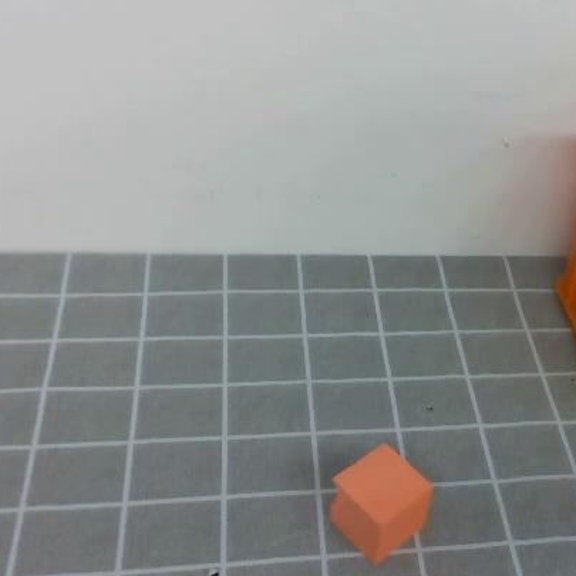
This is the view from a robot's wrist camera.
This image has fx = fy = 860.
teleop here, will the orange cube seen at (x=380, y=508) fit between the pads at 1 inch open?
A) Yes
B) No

B

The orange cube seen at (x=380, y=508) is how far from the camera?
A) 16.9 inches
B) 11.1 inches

A

